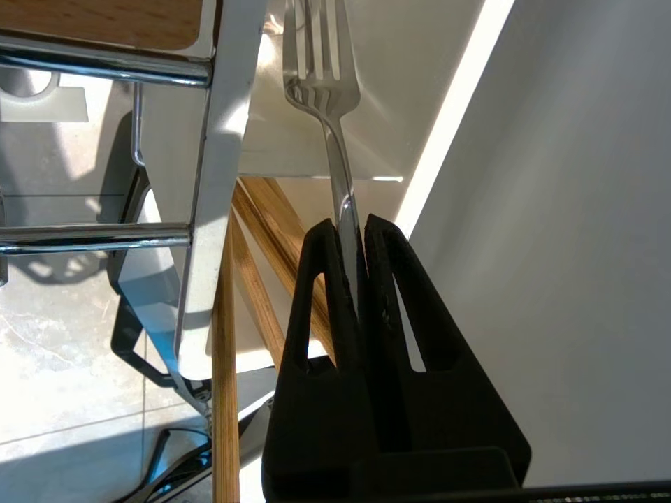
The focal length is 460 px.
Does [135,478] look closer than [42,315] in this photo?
No

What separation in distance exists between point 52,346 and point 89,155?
0.399 m

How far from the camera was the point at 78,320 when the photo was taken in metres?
0.824

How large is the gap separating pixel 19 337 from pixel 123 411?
311mm

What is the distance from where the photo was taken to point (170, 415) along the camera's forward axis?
1079 mm

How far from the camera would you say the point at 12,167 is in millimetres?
636

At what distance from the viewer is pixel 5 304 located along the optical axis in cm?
74.8

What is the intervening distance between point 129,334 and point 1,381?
0.441m

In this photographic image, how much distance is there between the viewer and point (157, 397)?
102.8 centimetres

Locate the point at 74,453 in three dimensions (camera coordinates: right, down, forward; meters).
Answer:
(-0.608, 0.471, 1.020)

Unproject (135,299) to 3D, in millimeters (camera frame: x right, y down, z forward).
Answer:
(-251, 60, 559)

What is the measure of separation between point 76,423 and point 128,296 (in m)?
0.613

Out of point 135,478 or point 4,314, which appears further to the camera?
point 135,478

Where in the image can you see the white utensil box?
(207,140)

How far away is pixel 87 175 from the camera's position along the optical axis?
2.241 ft

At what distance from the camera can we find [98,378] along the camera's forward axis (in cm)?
92.4

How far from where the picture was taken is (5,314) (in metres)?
0.759

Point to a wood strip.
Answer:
(47, 17)

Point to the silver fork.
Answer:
[319, 77]
